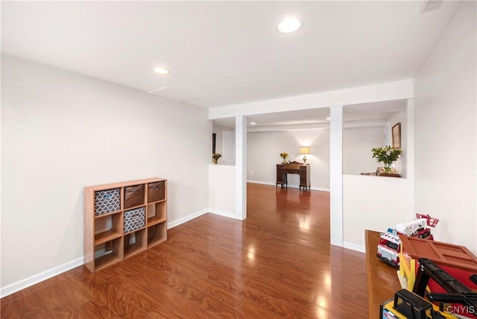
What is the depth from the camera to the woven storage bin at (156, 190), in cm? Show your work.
Edges: (156, 181), (156, 201)
Actual size across the line of sight ≈ 29.0 cm
Apparent size = 201 − 181 = 20 px
Focal length ≈ 200 px
Distance from the camera = focal length × actual size / apparent size = 200 × 29.0 / 20 = 290.0 cm
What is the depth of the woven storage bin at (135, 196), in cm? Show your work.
Edges: (144, 184), (124, 208)
Actual size across the line of sight ≈ 41.4 cm
Apparent size = √((144 − 124)² + (208 − 184)²) = 31 px
Distance from the camera = focal length × actual size / apparent size = 200 × 41.4 / 31 = 267.1 cm
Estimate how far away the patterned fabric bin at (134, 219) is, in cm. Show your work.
Edges: (144, 207), (124, 233)
Actual size across the line of sight ≈ 43.8 cm
Apparent size = √((144 − 124)² + (233 − 207)²) = 33 px
Distance from the camera = focal length × actual size / apparent size = 200 × 43.8 / 33 = 265.5 cm
